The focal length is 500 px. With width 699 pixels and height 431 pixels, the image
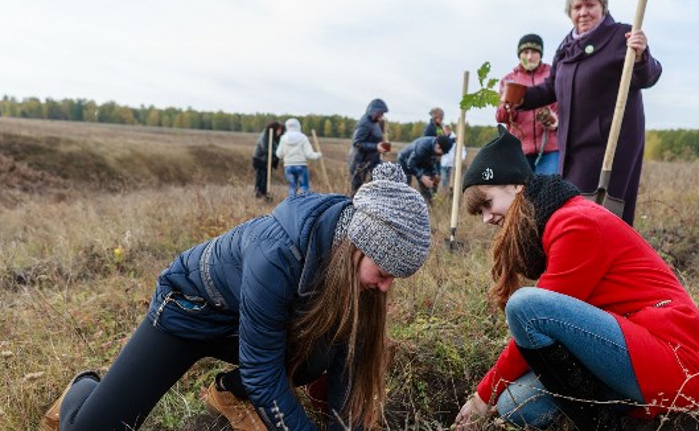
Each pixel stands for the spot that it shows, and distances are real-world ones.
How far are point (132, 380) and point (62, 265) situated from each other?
2.92 metres

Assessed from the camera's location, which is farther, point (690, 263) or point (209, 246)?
point (690, 263)

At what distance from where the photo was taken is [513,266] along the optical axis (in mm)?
1917

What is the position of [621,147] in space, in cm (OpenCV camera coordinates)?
(156, -39, 284)

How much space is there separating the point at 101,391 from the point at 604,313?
1783 mm

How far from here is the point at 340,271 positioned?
150 cm

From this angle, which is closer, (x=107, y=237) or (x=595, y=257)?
(x=595, y=257)

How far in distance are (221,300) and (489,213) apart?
42.0 inches

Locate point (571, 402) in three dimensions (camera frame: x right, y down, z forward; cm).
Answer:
(78, 65, 173)

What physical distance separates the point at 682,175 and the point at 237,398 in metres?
7.56

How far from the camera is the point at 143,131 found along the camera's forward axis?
116 feet

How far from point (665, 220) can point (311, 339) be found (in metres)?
4.52

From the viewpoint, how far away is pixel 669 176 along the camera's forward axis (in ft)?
24.9

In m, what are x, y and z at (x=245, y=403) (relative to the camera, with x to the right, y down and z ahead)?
(-0.42, 0.76, 2.04)

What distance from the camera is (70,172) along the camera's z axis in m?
15.5

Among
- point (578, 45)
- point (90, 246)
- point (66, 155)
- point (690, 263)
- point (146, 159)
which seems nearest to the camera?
point (578, 45)

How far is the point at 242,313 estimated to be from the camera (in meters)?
1.57

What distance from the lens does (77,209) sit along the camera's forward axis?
7575 mm

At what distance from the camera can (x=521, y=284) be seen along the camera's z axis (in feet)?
6.67

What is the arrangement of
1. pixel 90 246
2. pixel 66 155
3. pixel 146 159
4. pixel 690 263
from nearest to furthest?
pixel 690 263, pixel 90 246, pixel 66 155, pixel 146 159

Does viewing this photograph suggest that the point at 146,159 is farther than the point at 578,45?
Yes

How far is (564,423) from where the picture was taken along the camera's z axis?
196 centimetres

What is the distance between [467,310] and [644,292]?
1.17m
